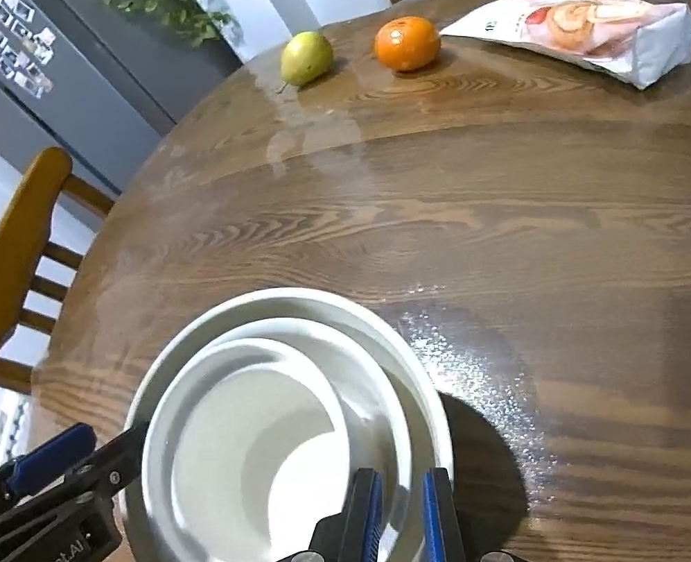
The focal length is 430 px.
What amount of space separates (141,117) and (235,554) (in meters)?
1.28

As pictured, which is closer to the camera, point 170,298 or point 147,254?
point 170,298

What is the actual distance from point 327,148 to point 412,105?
81 millimetres

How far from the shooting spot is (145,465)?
0.14m

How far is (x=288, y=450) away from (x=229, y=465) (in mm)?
25

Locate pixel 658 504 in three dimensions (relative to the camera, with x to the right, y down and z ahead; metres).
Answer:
(0.129, 0.087, 0.124)

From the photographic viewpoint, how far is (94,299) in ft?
1.45

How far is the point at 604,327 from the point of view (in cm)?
17.8

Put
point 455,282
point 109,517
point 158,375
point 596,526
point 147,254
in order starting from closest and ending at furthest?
point 109,517, point 596,526, point 158,375, point 455,282, point 147,254

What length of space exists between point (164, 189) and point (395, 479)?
1.564 ft

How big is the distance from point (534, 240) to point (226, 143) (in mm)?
374

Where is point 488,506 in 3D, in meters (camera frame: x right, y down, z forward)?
(0.061, 0.097, 0.159)

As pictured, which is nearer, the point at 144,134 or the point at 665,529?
the point at 665,529

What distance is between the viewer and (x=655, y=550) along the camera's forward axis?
113 mm

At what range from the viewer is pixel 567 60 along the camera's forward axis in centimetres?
28.9

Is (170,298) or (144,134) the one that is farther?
(144,134)

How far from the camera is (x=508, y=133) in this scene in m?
0.28

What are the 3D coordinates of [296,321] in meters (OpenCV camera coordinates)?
(-0.017, 0.014, 0.150)

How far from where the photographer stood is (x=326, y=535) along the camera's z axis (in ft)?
0.28

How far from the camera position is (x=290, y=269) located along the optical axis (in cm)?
29.5

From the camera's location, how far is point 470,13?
397 millimetres

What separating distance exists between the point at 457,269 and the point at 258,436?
14.0 centimetres

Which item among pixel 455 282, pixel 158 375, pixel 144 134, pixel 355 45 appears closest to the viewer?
pixel 158 375
